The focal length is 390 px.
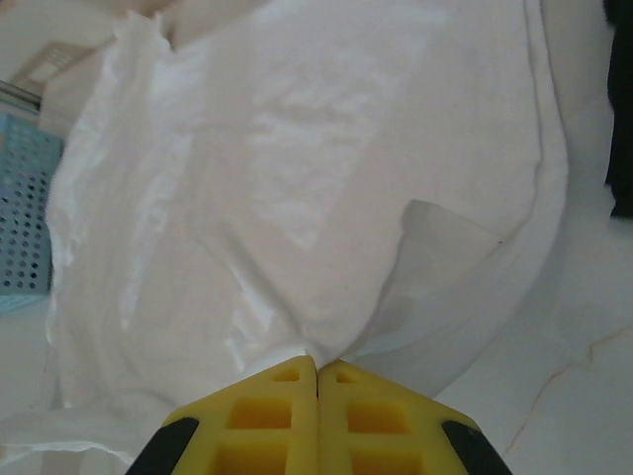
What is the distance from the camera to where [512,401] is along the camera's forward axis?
22.6 cm

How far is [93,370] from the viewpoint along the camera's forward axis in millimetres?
467

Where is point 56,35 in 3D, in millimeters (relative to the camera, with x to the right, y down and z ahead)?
(-409, -321, 611)

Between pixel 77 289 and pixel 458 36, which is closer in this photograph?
pixel 458 36

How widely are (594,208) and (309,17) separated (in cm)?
30.3

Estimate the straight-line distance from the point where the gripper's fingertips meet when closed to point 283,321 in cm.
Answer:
23.7

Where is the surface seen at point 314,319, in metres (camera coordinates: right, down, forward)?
(0.000, 0.065, 0.310)

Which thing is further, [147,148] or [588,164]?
[147,148]

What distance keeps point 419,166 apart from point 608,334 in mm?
154

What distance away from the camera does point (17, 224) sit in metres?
0.55

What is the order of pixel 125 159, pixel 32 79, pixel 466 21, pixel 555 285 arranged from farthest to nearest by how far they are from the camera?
1. pixel 32 79
2. pixel 125 159
3. pixel 466 21
4. pixel 555 285

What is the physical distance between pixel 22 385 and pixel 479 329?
0.64 m

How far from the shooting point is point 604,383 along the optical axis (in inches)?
8.06

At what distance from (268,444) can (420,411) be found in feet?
0.09

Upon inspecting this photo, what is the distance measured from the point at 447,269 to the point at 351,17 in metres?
0.24

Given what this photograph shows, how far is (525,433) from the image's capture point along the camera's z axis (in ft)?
0.72

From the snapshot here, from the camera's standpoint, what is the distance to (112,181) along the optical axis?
53.0 cm

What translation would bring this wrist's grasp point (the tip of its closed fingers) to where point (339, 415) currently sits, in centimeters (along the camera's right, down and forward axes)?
(0.3, -0.3, -2.8)

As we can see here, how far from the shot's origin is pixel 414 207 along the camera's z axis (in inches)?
11.11

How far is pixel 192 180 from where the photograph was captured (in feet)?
1.42

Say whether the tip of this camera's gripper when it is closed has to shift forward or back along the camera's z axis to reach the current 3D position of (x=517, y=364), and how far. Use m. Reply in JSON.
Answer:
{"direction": "forward", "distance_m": 0.134}

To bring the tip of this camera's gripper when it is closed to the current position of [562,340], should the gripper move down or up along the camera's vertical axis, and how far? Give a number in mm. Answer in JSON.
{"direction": "down", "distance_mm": 25}

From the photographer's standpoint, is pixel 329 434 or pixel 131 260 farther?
pixel 131 260

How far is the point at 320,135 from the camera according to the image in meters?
0.34

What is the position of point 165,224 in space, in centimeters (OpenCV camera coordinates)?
(-17.0, -1.5, 44.4)

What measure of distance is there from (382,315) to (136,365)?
29.8 cm

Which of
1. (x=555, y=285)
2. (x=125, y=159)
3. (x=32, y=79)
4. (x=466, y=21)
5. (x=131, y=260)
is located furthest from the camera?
(x=32, y=79)
